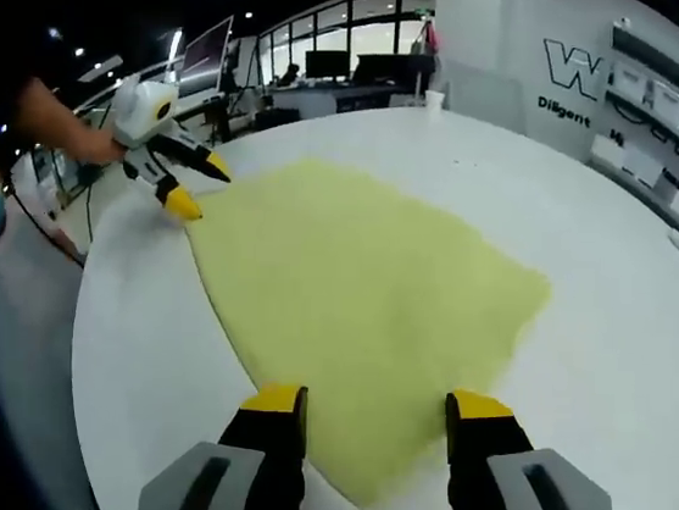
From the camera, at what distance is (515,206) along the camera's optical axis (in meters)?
0.268

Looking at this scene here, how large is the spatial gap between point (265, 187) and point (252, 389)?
0.255m

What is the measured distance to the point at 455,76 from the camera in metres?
0.850

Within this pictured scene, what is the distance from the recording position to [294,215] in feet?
0.849

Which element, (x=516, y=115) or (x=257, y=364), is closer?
(x=257, y=364)

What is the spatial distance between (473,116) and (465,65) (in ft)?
0.874

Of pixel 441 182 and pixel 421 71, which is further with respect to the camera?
pixel 421 71

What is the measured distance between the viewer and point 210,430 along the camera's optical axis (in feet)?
0.353

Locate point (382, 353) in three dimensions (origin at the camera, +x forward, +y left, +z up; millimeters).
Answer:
(141, -24, -57)

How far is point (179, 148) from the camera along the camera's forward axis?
27.1 cm

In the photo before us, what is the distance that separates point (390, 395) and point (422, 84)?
2.757 meters

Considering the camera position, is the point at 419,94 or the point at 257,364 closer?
the point at 257,364

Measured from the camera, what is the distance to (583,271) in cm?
17.7

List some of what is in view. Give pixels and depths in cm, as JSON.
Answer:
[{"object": "garment", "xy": [357, 273], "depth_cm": 18.9}, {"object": "white cup", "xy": [433, 99], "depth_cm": 74.9}]

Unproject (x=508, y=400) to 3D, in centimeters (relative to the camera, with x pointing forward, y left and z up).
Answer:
(10.7, -9.5, -8.3)

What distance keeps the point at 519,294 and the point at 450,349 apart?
0.081 metres

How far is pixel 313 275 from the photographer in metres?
0.193

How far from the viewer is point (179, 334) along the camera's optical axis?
15.8 cm
